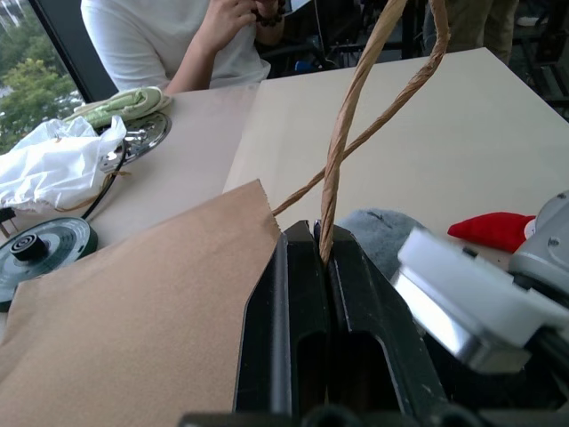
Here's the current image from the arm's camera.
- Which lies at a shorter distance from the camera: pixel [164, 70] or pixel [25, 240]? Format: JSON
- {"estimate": "pixel [25, 240]"}
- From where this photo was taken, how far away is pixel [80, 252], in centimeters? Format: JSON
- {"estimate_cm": 34.5}
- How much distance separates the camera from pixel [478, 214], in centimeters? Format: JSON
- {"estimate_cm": 29.8}
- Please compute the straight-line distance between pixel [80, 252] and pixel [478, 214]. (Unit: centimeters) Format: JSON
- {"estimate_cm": 37.7}
